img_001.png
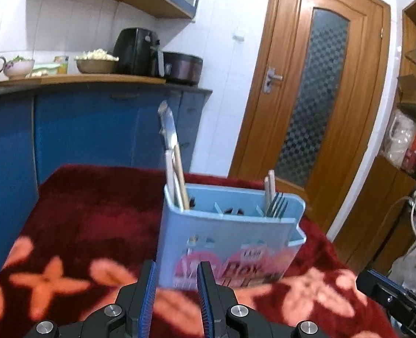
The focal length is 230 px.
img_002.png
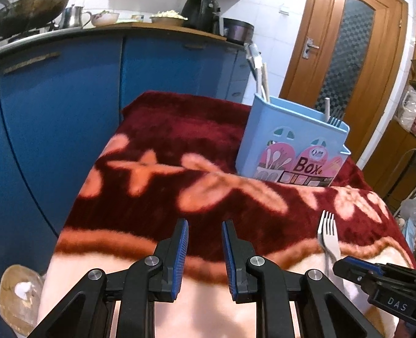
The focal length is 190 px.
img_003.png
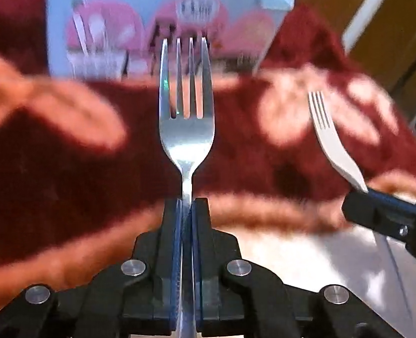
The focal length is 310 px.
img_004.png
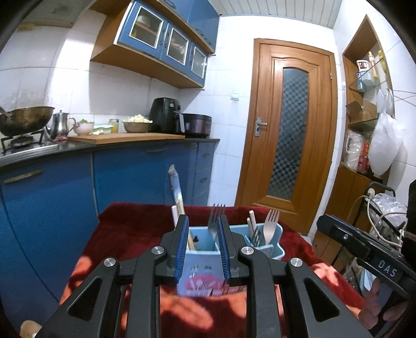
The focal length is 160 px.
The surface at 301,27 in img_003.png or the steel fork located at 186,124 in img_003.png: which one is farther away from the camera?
The surface at 301,27 in img_003.png sits farther back.

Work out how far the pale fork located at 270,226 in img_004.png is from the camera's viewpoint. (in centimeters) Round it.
It's roughly 27 centimetres from the lens.

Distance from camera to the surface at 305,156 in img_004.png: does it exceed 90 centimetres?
yep

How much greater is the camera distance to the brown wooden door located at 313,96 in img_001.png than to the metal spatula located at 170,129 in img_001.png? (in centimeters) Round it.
Roughly 105 centimetres farther from the camera.

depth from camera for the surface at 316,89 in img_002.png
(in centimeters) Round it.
Roughly 122 centimetres from the viewpoint.

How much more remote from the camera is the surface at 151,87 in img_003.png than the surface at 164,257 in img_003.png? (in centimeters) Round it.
Just about 13 centimetres.

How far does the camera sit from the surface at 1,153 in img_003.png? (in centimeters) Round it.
Estimated at 15 centimetres.

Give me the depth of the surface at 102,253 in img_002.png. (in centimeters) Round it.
Roughly 14 centimetres.

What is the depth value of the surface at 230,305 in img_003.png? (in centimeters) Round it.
The camera is 8 centimetres from the surface at 230,305 in img_003.png.

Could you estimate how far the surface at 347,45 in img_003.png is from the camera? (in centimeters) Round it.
Around 140 centimetres.

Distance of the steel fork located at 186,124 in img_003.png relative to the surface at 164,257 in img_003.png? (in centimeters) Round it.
7 centimetres or so.

